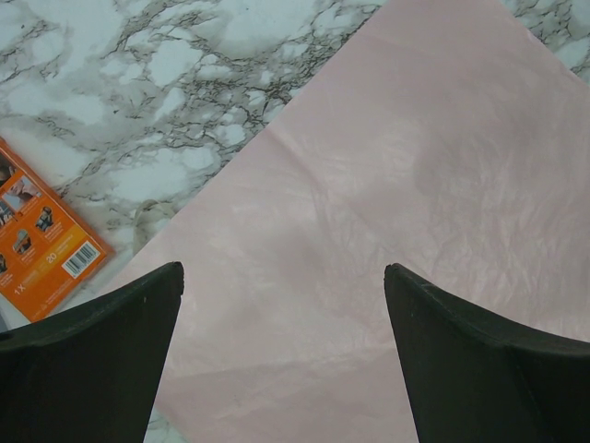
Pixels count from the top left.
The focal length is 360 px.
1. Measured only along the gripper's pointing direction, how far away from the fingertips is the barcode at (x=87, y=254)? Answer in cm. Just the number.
12.0
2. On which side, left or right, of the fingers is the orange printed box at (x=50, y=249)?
left
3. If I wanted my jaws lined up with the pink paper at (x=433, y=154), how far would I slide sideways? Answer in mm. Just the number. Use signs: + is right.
+153
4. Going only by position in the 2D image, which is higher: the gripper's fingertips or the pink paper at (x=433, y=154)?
the pink paper at (x=433, y=154)
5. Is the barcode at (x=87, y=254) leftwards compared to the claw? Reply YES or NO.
YES
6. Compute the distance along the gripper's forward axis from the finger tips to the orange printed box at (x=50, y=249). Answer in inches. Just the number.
4.8
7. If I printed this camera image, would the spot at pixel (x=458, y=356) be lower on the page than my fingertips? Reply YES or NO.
YES
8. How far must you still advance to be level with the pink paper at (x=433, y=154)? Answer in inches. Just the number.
8.9
